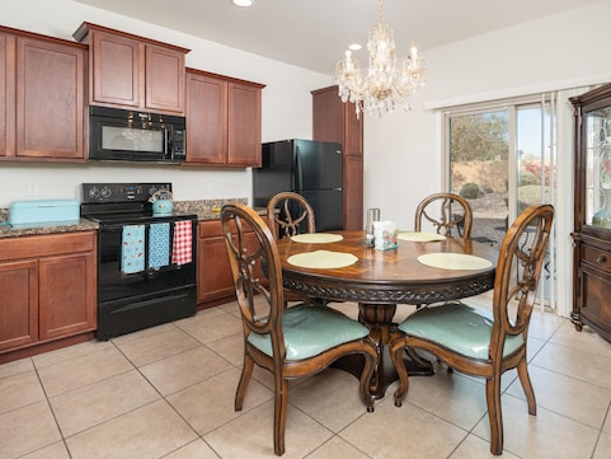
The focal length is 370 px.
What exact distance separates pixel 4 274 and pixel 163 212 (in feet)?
3.77

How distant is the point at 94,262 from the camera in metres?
2.84

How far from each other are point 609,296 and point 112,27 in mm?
4473

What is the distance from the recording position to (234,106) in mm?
3778

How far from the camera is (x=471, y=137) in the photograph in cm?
377

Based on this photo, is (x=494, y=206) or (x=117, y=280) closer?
(x=117, y=280)

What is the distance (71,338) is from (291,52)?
341 cm

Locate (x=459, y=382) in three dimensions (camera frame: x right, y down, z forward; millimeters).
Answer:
(910, 897, 2141)

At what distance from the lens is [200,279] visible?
344 cm

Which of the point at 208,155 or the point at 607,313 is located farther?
the point at 208,155

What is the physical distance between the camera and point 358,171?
456 centimetres

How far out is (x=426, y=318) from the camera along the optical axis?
182 centimetres

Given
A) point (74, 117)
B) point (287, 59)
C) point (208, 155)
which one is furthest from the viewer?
point (287, 59)

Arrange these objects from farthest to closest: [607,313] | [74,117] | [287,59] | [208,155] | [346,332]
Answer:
1. [287,59]
2. [208,155]
3. [74,117]
4. [607,313]
5. [346,332]

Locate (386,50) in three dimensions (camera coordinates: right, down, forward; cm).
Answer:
(51, -112, 226)

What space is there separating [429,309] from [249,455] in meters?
1.09

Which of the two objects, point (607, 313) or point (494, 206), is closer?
point (607, 313)

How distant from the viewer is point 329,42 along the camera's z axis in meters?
3.80

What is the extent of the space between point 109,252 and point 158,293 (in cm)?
50

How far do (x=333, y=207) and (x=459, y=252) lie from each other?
2.20 meters

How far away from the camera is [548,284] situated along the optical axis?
10.8ft

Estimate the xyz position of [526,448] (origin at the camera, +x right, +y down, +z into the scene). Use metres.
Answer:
(0.97, 0.96, 1.58)

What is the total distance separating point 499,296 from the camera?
148 cm
